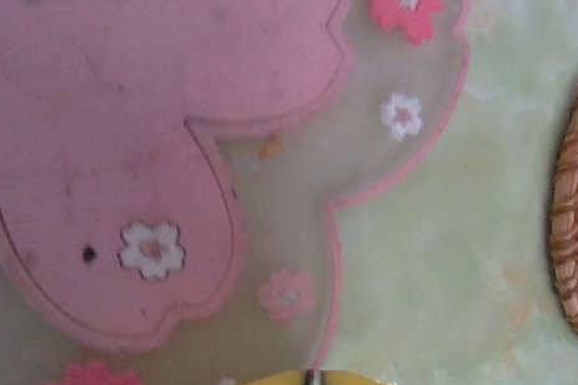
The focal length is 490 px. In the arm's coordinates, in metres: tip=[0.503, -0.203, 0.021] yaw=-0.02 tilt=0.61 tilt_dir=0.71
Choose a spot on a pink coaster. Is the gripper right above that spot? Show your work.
Pink coaster: at (98, 75)
Going straight down, the gripper lands at: (306, 356)
Offset right in the picture ≈ -0.037 m
Offset up in the picture ≈ 0.052 m
Picture right, in the arm's axes = (cos(yaw), sin(yaw)) = (cos(-0.02), sin(-0.02)) = (1.000, -0.020)
Picture up, in the arm's axes = (-sin(yaw), cos(yaw)) = (0.020, 1.000)
Move = offset right × picture right + offset up × picture up = -0.037 × (1.000, -0.020) + 0.052 × (0.020, 1.000) = (-0.036, 0.053) m
New position = tip + move = (0.503, -0.203) + (-0.036, 0.053) = (0.467, -0.150) m
Distance to move = √((-0.036)² + 0.053²) = 0.064 m
Lined up (within 0.02 m)? 0.064 ≥ 0.02, so no
